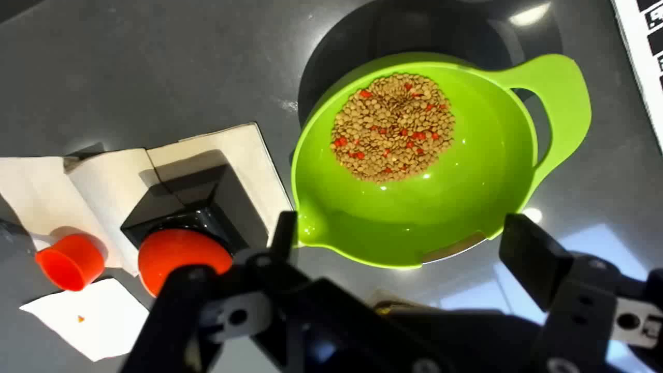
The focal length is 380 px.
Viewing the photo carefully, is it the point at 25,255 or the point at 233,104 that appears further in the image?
the point at 25,255

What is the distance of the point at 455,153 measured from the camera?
0.35 metres

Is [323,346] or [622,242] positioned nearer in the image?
[323,346]

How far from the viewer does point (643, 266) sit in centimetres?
46.3

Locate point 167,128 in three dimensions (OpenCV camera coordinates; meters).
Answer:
(-0.162, -0.058, 0.372)

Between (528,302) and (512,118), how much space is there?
0.33 metres

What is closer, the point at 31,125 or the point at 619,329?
the point at 619,329

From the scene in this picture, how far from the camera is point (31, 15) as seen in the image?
0.32 m

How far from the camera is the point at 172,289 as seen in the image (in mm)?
100

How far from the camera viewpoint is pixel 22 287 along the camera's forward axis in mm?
513

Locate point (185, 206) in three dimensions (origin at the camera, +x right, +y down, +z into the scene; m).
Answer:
(-0.133, 0.017, 0.343)

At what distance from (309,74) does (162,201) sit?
0.18 metres

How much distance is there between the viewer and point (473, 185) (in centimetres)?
34.8

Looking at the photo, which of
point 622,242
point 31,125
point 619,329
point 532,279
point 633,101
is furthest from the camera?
point 622,242

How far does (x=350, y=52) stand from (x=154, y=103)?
18.9cm

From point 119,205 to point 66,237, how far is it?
0.09m

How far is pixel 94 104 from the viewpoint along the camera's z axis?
0.36 metres

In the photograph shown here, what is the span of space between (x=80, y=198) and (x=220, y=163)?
0.570 ft

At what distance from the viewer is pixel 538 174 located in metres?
0.28

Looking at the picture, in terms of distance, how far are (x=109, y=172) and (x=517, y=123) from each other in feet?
1.28

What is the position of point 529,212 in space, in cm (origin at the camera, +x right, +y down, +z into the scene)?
(21.5, 2.7, 41.8)

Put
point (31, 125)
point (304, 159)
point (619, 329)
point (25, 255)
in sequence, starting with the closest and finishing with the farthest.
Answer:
point (619, 329)
point (304, 159)
point (31, 125)
point (25, 255)

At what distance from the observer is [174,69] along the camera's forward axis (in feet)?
1.11
